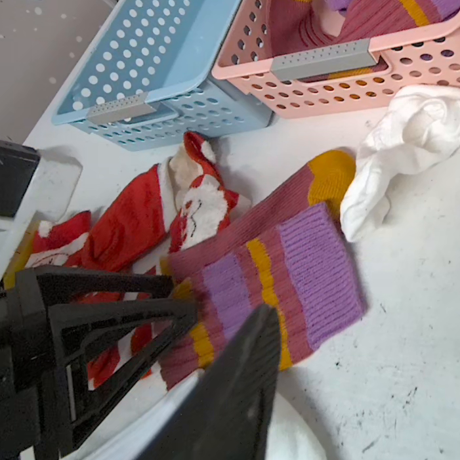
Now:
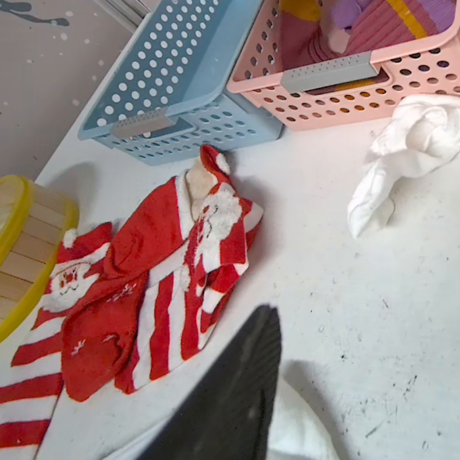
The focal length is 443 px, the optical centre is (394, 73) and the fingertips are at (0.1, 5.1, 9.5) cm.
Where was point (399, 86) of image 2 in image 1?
[399, 76]
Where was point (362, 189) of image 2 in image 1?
[356, 187]
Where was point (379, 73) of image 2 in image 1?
[378, 61]
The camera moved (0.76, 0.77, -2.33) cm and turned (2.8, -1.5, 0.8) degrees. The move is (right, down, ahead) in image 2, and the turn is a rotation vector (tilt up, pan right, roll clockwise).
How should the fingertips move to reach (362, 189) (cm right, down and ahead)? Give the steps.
Match in image 1: (356, 187)
Lens distortion: small
Corrected for the turn = (356, 187) rotated by (-2.8, 1.5, -0.8) degrees = (369, 211)
Parallax in y = 211 - 189 = 22 px
Pixels from centre = 211 - 73 = 138 px
Depth = (focal length × move down - pixels from centre × move ahead) / parallax = (443 × 0.77 - 138 × (-2.33)) / 22 = (341.11 - (-321.54)) / 22 = 662.65 / 22 = 30.1 cm
Right of the camera ≈ -2.2 cm
Down from the camera ≈ 7.3 cm
Offset = (right, down, depth) - fingertips = (-2.2, 7.3, 30.1) - (0.1, 5.1, 9.5) = (-2.3, 2.2, 20.6) cm
If I closed now, would that point be between the fingertips? no
